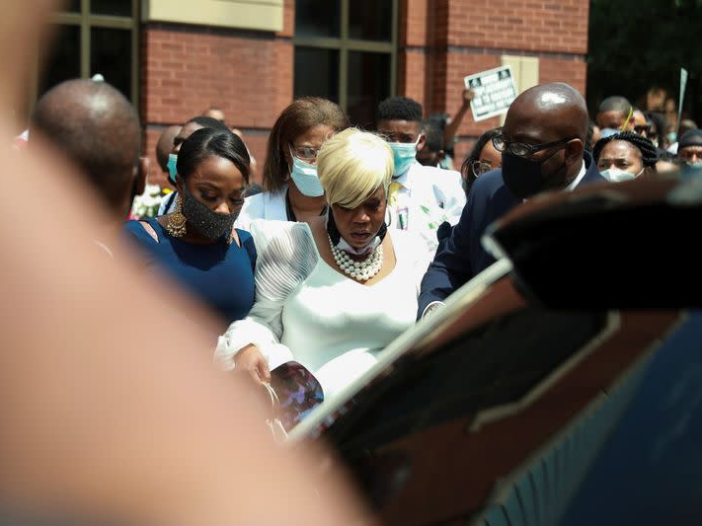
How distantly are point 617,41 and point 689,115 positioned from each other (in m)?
5.32

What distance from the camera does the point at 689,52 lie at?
2271 centimetres

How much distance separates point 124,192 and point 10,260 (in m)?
1.34

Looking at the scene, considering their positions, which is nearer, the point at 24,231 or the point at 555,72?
the point at 24,231

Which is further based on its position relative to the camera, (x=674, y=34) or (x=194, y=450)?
(x=674, y=34)

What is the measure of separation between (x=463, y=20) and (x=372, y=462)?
33.6ft

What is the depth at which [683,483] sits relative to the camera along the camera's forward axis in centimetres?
126

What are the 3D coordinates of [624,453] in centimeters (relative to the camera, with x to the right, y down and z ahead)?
(34, 23, 132)

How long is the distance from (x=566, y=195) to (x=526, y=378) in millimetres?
310

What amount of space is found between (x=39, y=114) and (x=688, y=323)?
4.85 ft

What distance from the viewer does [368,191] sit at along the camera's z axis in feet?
13.8

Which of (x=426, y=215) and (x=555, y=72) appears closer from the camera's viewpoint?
(x=426, y=215)

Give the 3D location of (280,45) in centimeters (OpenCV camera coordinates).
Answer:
(-71, -221, 1096)

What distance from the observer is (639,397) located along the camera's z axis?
1.34m

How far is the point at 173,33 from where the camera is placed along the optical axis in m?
10.1

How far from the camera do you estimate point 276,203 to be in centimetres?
543

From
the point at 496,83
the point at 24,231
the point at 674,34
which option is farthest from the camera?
the point at 674,34

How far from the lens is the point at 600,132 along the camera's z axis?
979 cm

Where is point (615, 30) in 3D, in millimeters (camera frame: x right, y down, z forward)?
(6033, -5313, 24589)

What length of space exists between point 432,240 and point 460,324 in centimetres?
360

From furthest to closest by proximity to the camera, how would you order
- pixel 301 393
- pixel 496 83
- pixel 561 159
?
1. pixel 496 83
2. pixel 561 159
3. pixel 301 393

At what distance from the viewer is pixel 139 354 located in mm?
894

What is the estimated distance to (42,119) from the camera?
7.21 ft
